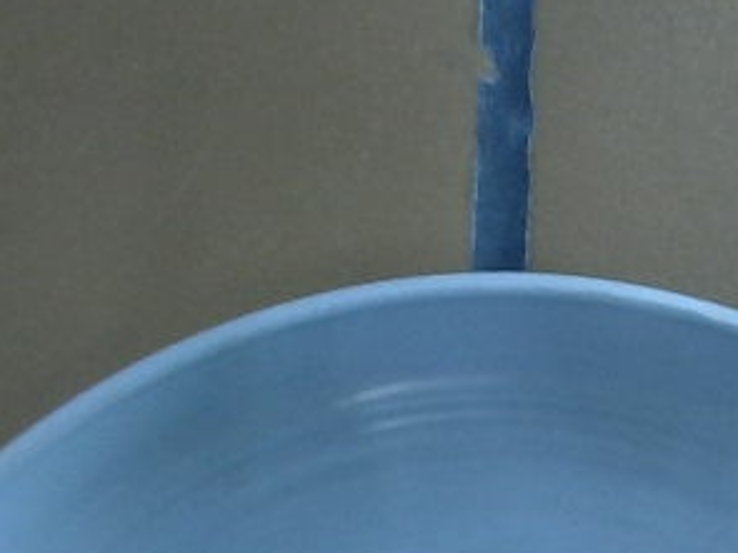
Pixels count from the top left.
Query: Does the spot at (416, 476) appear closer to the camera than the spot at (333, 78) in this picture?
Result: yes
